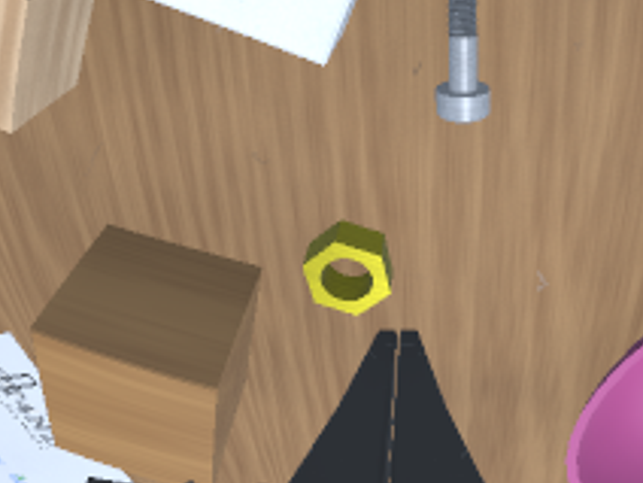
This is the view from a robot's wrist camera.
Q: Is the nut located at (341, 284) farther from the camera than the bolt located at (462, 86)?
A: yes
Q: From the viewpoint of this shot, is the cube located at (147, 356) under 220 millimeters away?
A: yes
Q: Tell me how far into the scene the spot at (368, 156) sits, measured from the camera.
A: 142 millimeters
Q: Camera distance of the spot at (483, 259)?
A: 153 millimeters
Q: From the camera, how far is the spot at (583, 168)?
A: 135 millimeters
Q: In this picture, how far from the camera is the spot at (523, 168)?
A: 137 millimeters
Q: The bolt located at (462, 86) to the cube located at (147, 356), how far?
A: 87 millimeters
